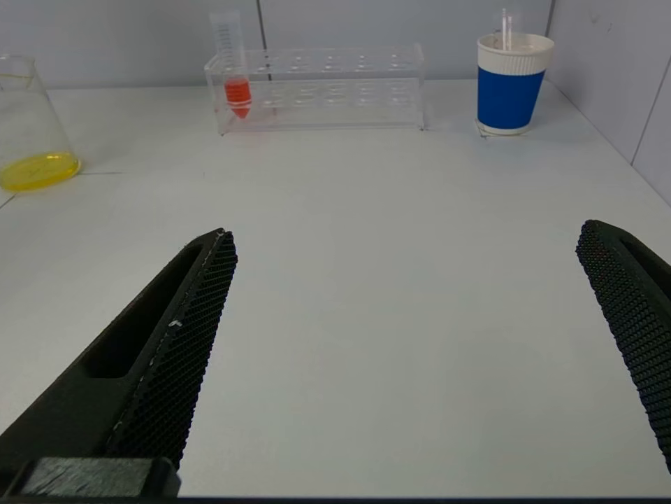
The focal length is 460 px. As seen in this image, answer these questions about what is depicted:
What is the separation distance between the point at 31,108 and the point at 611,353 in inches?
19.80

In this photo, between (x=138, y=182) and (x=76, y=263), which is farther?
(x=138, y=182)

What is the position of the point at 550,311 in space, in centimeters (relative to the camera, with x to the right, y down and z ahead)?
(14.0, 3.9, 28.5)

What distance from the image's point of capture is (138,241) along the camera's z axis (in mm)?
379

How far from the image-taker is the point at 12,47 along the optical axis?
26.69 inches

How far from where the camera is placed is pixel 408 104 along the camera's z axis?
1.807 feet

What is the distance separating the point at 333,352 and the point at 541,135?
36.7cm

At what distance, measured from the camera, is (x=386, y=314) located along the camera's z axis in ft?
0.968

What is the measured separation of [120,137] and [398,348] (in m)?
0.439

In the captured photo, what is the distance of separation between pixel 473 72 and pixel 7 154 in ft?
1.881

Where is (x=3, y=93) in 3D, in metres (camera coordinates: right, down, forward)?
(-0.279, -0.134, 0.407)

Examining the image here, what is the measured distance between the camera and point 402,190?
0.415m

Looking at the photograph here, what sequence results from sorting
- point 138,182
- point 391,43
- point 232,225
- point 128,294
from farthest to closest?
point 391,43 > point 138,182 > point 232,225 > point 128,294

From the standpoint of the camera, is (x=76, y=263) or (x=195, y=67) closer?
(x=76, y=263)

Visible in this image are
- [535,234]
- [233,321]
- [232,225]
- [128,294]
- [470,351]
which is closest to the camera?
[470,351]

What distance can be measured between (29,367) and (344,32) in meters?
0.550

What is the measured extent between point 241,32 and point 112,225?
31.7cm

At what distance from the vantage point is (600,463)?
206 mm

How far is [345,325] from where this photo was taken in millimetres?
290

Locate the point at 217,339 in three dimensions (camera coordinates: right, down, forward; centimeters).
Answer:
(-7.2, 5.4, 28.6)

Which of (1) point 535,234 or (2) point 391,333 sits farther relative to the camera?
(1) point 535,234

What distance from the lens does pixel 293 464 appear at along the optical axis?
0.221 metres

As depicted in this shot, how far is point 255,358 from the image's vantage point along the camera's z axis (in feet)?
0.903
